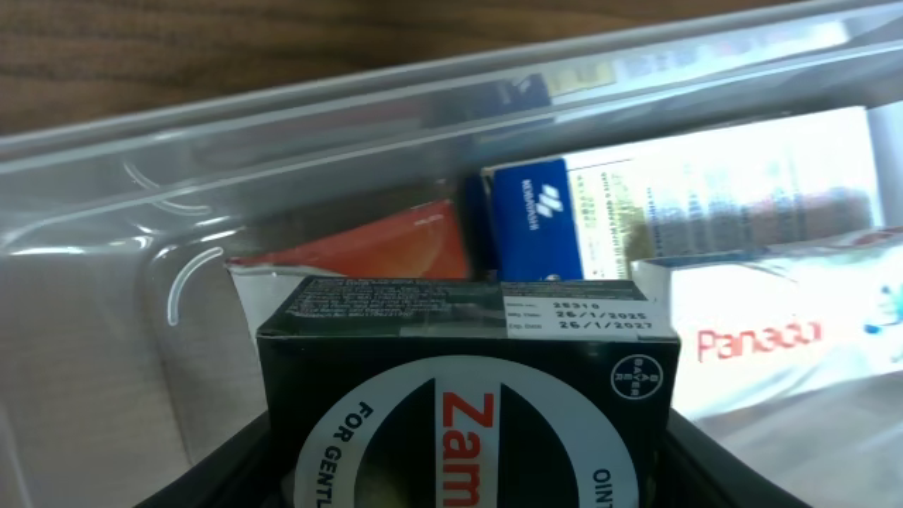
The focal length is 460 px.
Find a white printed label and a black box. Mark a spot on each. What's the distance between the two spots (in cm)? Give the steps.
White printed label: at (543, 318), depth: about 7.1 cm
Black box: at (469, 394), depth: about 6.7 cm
Offset across the image: about 1.6 cm
Depth offset = 7.1 - 6.7 = 0.4 cm
Total distance = sqrt(offset across the image^2 + depth offset^2) = sqrt(1.6^2 + 0.4^2) = 1.6 cm
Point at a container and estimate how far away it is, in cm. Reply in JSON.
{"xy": [146, 195], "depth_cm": 15.8}
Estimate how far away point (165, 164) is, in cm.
15.9
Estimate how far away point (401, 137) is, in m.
0.177
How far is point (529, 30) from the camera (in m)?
0.188
